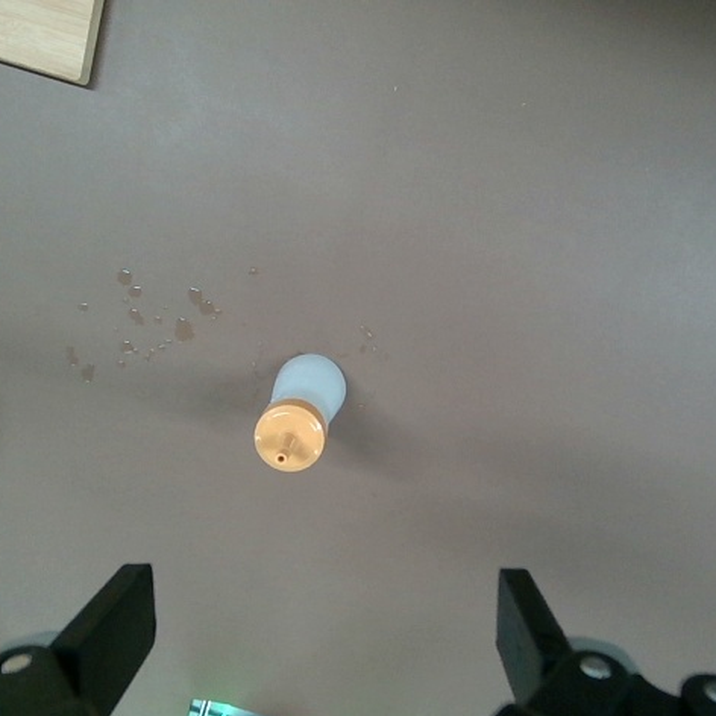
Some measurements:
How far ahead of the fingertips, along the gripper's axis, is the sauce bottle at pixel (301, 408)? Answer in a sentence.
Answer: Looking down the gripper's axis, the fingertips are behind the sauce bottle at pixel (301, 408) by 27.6 cm.
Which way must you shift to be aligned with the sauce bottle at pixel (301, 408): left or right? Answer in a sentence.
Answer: The lateral correction needed for the sauce bottle at pixel (301, 408) is to the left.
